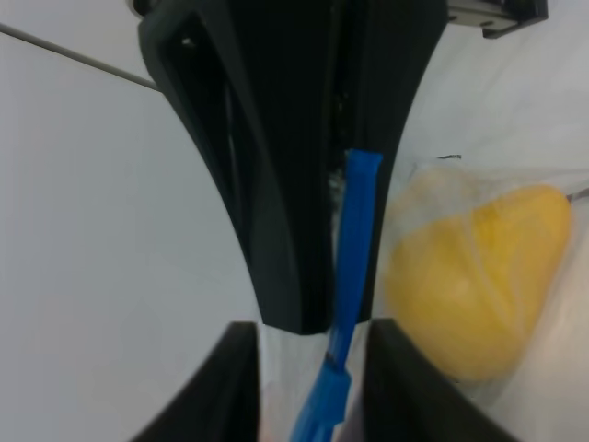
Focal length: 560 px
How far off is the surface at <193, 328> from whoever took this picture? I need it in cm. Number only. 45.6
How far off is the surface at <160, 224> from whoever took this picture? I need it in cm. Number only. 47.8
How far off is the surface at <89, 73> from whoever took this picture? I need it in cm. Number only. 51.5
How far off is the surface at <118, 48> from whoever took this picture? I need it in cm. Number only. 52.5
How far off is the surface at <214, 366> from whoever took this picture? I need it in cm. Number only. 9.9
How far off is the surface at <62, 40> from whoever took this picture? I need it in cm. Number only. 51.1
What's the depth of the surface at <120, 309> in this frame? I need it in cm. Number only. 44.1
